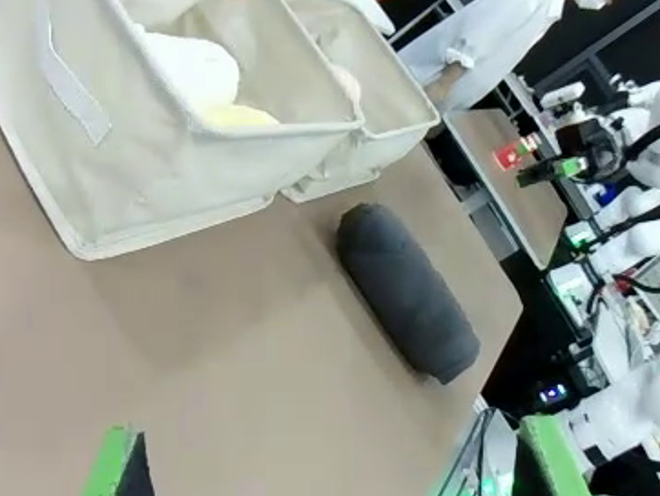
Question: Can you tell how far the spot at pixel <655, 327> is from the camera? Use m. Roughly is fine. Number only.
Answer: 2.79

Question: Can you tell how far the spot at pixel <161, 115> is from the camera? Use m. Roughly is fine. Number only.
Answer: 0.38

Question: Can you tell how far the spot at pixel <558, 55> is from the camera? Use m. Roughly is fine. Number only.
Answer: 3.94

